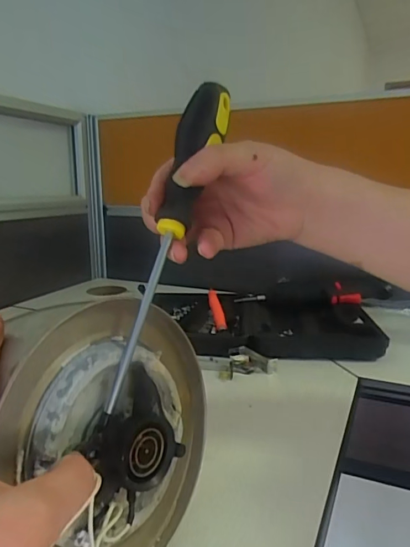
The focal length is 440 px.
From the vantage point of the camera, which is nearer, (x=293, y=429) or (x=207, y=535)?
(x=207, y=535)

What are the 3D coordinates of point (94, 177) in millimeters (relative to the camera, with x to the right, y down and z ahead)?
(-249, -216, 989)

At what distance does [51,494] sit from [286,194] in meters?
0.212

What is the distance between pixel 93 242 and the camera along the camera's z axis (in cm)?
98.4

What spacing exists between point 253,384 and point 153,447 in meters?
0.273

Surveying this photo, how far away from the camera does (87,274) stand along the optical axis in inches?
38.53

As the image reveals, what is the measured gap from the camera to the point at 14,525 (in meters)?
0.142

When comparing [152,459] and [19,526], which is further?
[152,459]

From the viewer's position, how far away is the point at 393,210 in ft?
1.047

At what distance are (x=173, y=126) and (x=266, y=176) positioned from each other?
2.143ft

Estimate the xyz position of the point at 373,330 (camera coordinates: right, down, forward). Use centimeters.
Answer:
(21.7, 7.3, 56.4)

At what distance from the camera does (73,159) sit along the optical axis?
934 millimetres

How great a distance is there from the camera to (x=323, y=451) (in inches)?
14.41

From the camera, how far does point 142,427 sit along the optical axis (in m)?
0.228

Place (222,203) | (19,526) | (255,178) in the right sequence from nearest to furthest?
(19,526), (255,178), (222,203)

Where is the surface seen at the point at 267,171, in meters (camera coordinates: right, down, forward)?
(0.039, -0.063, 0.273)

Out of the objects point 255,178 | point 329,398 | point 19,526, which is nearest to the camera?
point 19,526

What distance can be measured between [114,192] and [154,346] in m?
0.818

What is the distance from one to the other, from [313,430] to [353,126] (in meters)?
0.563

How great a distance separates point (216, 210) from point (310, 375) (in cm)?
29.1

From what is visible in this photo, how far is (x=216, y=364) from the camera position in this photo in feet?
1.695

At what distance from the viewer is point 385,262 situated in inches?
12.68

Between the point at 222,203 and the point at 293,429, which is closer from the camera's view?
the point at 222,203
